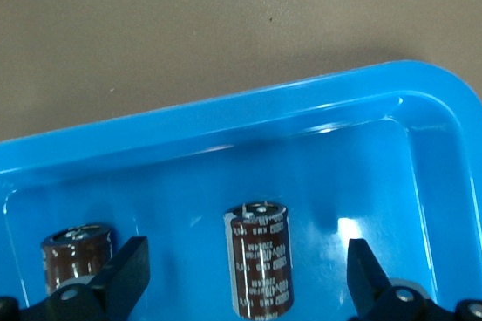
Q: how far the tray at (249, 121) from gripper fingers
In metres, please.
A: About 0.069 m.
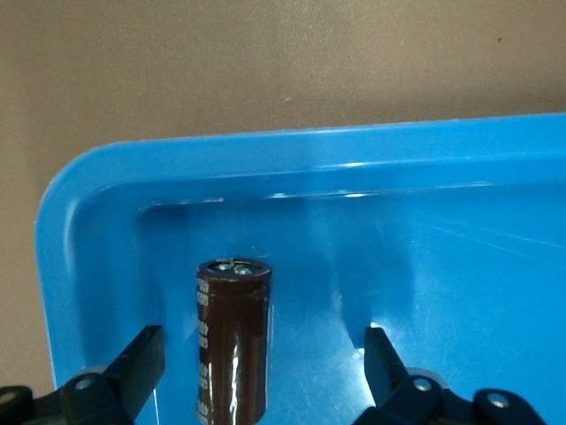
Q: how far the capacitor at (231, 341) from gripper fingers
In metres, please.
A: About 0.042 m.
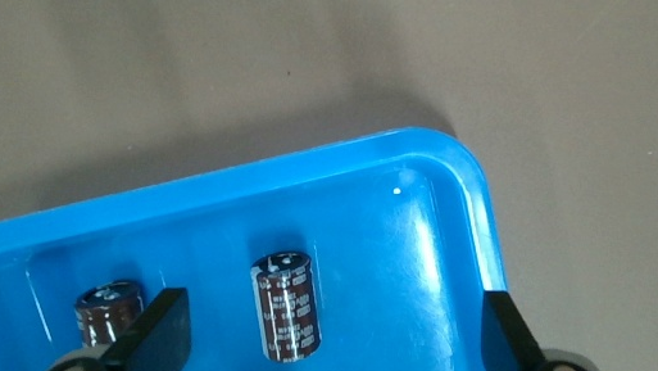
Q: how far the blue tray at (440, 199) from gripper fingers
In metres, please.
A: About 0.104 m.
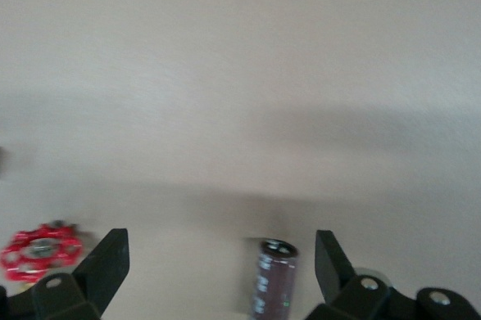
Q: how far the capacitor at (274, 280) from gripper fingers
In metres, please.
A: About 0.089 m.
